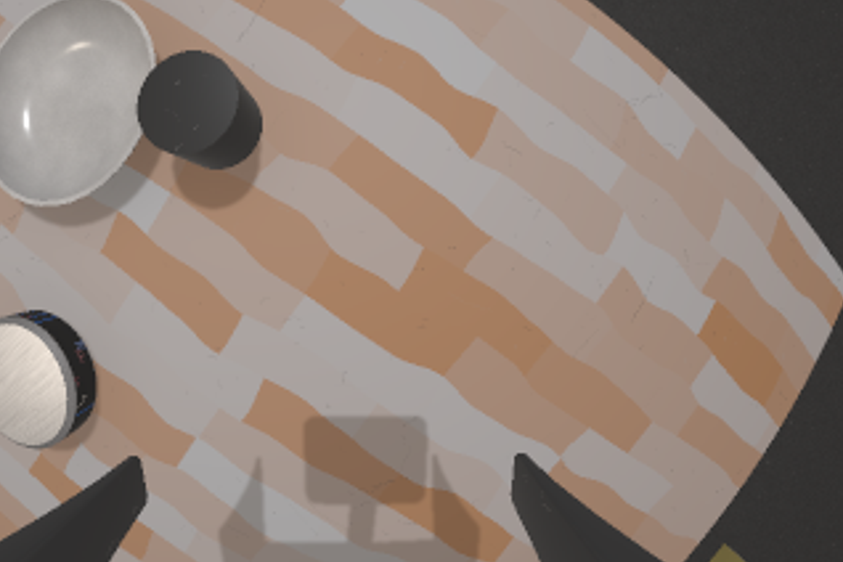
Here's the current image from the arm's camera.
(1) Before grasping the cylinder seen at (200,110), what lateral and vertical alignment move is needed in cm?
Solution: left by 6.4 cm / up by 11.5 cm
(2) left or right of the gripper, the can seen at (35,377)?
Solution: left
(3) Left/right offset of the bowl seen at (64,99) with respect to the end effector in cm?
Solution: left by 17.7 cm
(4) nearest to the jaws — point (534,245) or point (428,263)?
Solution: point (428,263)
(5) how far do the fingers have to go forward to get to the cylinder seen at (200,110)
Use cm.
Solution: ~11.4 cm
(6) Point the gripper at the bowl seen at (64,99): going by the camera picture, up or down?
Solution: up
